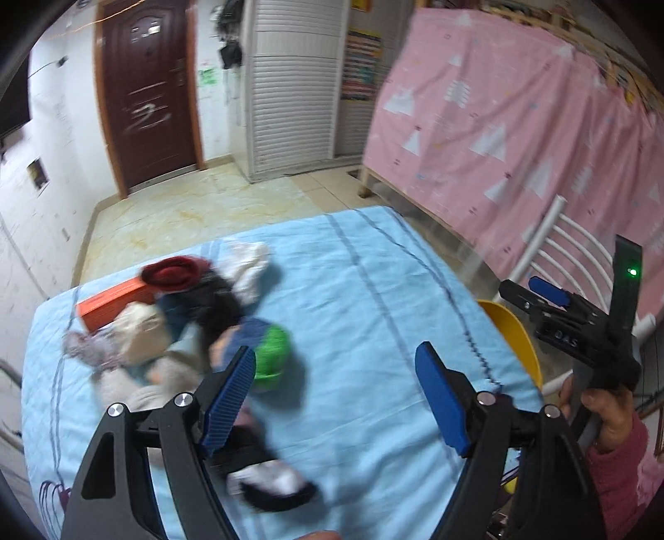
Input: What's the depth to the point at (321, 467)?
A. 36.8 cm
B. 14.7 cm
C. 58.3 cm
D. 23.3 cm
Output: B. 14.7 cm
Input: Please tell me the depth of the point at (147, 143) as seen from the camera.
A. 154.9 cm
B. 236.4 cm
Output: A. 154.9 cm
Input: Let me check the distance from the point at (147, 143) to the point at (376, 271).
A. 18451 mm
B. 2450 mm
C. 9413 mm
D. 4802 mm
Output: B. 2450 mm
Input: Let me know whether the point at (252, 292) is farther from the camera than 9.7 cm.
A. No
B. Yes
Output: B. Yes
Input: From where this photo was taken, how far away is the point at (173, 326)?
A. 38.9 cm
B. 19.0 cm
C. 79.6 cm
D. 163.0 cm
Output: B. 19.0 cm
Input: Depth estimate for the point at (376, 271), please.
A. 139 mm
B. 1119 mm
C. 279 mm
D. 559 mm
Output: C. 279 mm
